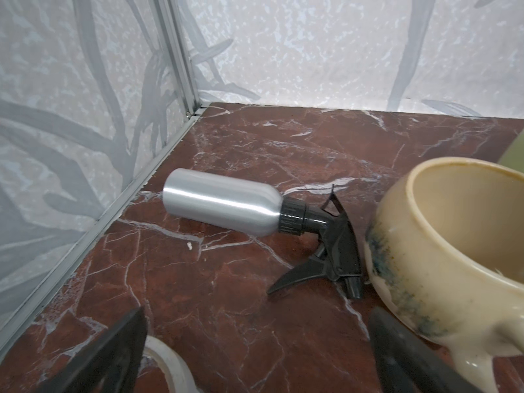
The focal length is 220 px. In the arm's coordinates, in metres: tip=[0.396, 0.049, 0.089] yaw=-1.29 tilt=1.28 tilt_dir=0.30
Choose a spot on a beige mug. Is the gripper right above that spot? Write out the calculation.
Beige mug: at (471, 235)
Spot straight below the gripper: (266, 368)
Error right in the picture ≈ 0.157 m
Error up in the picture ≈ 0.064 m
Picture right, in the arm's axes = (cos(yaw), sin(yaw)) = (cos(-1.29), sin(-1.29)) = (0.277, -0.961)
Picture up, in the arm's axes = (-sin(yaw), cos(yaw)) = (0.961, 0.277)
Move = error right × picture right + error up × picture up = 0.157 × (0.277, -0.961) + 0.064 × (0.961, 0.277) = (0.105, -0.133) m
Target = tip + move = (0.396, 0.049) + (0.105, -0.133) = (0.501, -0.084) m
Length of the move = √(0.105² + (-0.133)²) = 0.169 m
Lined up (within 0.02 m)? 0.169 ≥ 0.02, so no
